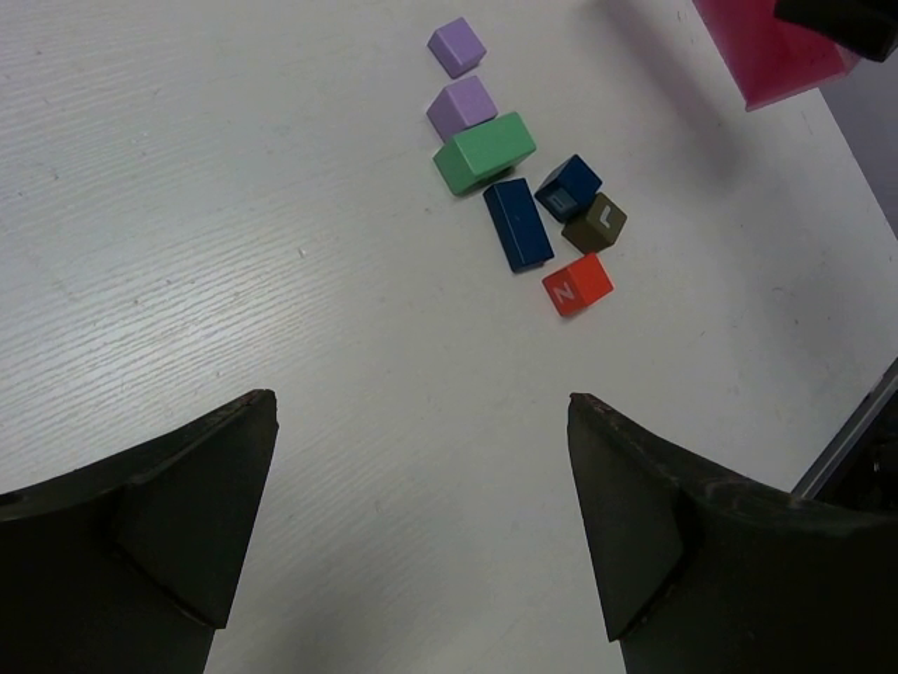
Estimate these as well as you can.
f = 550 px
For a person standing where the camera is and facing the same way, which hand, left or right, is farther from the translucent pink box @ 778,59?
left
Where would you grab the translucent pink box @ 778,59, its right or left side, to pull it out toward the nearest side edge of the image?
right
